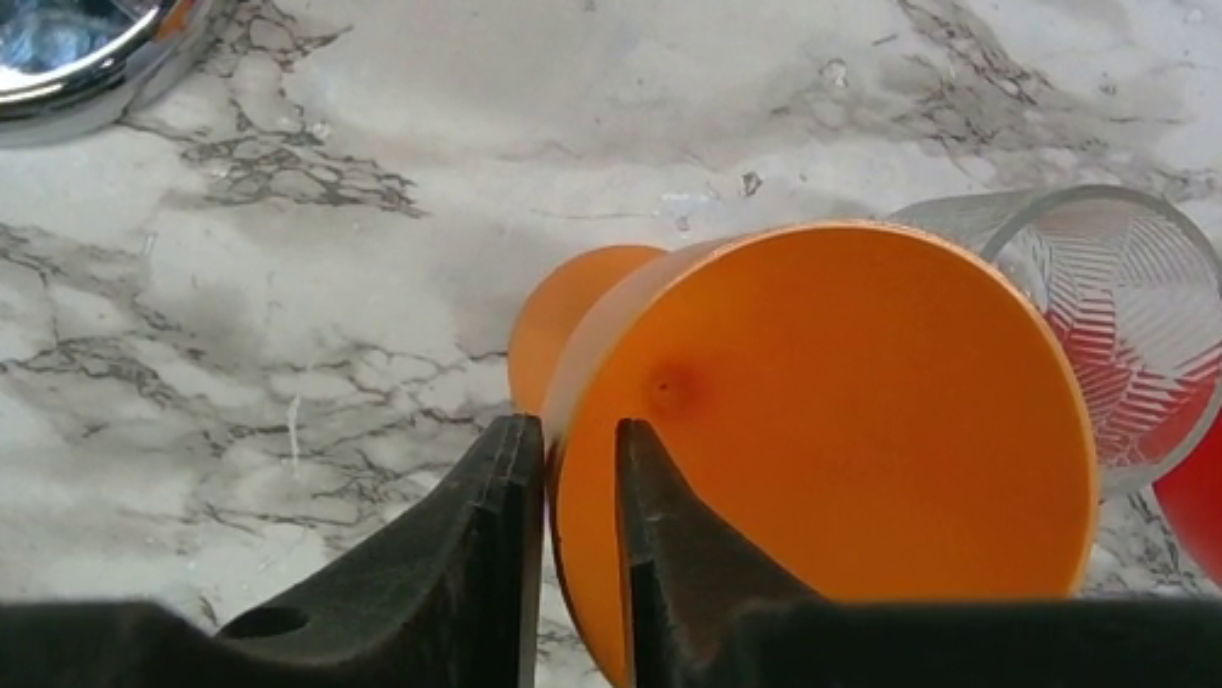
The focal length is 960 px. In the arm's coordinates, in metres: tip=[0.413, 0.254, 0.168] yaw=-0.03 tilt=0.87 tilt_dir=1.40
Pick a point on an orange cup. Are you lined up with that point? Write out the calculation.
Orange cup: at (851, 385)
Spot straight below the gripper: (521, 379)
Gap right in the picture ≈ 0.057 m
Gap up in the picture ≈ 0.005 m
Picture right, in the arm's axes = (cos(yaw), sin(yaw)) = (cos(-0.03), sin(-0.03)) = (1.000, -0.030)
Picture up, in the arm's axes = (-sin(yaw), cos(yaw)) = (0.030, 1.000)
Move = gap right × picture right + gap up × picture up = 0.057 × (1.000, -0.030) + 0.005 × (0.030, 1.000) = (0.057, 0.003) m
Target = tip + move = (0.413, 0.254) + (0.057, 0.003) = (0.470, 0.257) m
Distance to move = √(0.057² + 0.003²) = 0.057 m
Lined up (within 0.02 m)? 0.057 ≥ 0.02, so no
